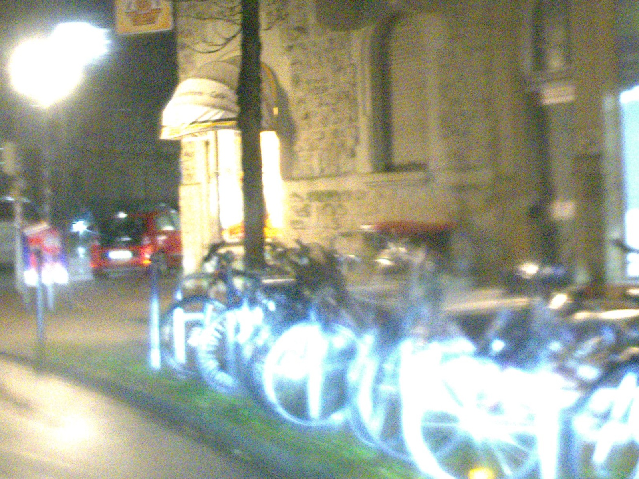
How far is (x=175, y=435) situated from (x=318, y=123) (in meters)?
9.74

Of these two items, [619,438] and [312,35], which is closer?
[619,438]

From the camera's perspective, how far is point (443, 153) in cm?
1673

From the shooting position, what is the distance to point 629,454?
621 centimetres

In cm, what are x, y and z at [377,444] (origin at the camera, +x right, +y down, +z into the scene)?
(32, 112, 749)

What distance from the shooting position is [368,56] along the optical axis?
17974mm

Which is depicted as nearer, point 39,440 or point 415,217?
point 39,440

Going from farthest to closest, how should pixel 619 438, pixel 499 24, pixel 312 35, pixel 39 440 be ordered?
pixel 312 35 → pixel 499 24 → pixel 39 440 → pixel 619 438

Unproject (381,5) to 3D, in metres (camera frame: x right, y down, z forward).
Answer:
(0.81, -3.01, 17.72)

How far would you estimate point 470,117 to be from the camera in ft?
53.5

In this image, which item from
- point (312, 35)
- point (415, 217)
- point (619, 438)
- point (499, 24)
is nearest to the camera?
point (619, 438)

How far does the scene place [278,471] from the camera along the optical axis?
8.19m

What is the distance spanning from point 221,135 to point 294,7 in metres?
2.68

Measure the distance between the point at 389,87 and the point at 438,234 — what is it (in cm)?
331

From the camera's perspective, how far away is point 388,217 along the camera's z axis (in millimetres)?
17683

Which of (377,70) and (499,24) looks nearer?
(499,24)

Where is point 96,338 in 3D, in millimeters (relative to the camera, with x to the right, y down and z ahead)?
(-2493, 1099, 15265)

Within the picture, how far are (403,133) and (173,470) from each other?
10058mm

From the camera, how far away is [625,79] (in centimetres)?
1410

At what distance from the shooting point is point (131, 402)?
1097 centimetres

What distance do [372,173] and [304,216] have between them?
167cm

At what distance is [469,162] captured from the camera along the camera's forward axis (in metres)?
16.4

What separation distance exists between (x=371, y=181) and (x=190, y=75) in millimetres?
4673
